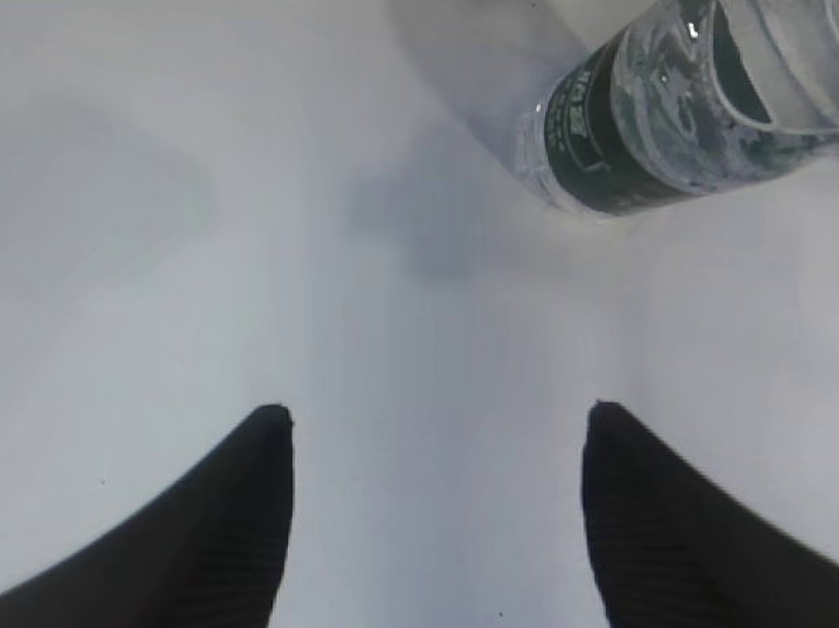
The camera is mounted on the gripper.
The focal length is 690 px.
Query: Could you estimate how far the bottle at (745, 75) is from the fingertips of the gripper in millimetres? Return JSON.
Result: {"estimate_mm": 112}
